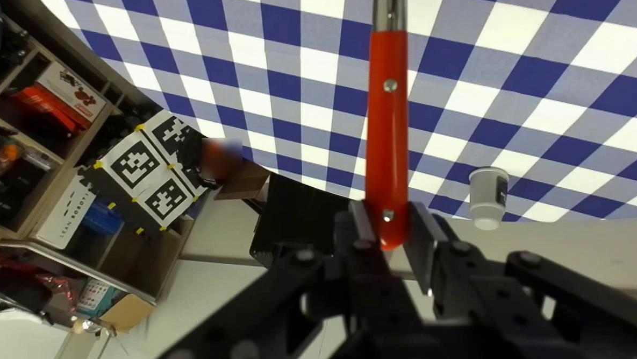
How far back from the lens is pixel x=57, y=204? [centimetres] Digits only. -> 182.1
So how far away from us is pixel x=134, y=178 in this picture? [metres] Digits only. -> 2.085
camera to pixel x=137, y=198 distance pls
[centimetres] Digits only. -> 212.8
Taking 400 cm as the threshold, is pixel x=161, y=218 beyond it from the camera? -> no
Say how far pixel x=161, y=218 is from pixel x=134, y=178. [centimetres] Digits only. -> 31.1
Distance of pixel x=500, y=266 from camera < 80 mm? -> no
